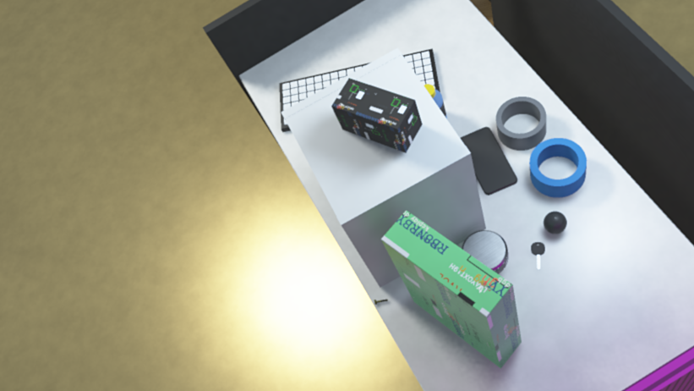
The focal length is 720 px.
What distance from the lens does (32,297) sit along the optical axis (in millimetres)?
2411

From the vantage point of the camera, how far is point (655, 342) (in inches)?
47.44

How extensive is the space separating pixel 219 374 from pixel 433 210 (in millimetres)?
1148

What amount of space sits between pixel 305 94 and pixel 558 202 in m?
0.606

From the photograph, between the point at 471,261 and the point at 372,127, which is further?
the point at 372,127

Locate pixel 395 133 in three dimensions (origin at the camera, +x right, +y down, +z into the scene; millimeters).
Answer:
(75, -96, 1113)

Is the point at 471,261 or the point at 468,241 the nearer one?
the point at 471,261

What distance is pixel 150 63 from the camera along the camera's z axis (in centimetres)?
276.9

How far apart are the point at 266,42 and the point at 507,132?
615 mm

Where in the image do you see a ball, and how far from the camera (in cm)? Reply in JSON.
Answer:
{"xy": [554, 223], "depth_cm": 130.3}

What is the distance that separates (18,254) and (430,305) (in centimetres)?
180.5

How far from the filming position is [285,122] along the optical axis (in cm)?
159.4

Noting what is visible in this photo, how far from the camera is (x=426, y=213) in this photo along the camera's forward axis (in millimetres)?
1223

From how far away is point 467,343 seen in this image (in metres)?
1.284

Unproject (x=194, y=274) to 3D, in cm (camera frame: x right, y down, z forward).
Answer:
(-48.4, 25.1, 229.2)

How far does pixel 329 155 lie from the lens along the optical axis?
3.920ft

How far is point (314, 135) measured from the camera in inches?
48.04

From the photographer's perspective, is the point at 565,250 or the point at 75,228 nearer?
the point at 565,250

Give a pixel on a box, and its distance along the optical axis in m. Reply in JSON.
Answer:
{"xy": [377, 114], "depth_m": 1.118}
